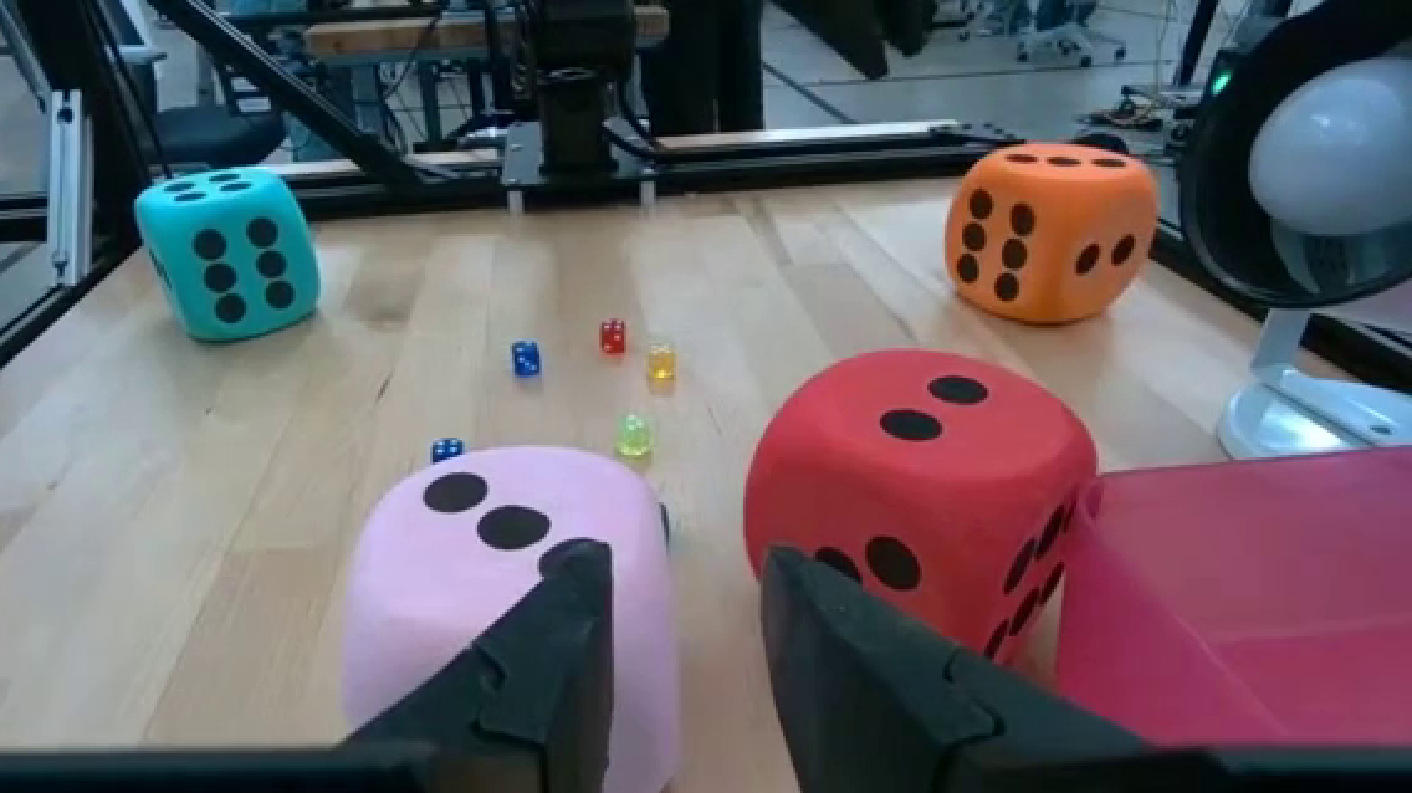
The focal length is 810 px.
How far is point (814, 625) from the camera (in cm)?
8.5
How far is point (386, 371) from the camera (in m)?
0.439
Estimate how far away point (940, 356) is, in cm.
26.0
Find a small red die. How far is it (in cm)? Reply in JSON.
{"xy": [615, 339], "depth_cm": 44.2}
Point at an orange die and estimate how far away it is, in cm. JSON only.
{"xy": [1052, 222], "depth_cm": 42.2}
